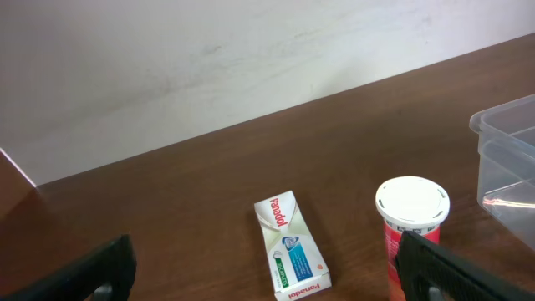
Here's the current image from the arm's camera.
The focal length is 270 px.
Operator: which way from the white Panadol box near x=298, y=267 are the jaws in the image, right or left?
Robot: Left
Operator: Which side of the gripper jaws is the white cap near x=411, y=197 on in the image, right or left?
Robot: Right
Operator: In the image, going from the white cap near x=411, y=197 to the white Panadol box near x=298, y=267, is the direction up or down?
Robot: Down
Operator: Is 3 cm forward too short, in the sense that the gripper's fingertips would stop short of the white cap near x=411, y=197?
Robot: Yes
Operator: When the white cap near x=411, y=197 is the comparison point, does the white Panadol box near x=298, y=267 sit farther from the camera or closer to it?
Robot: Farther
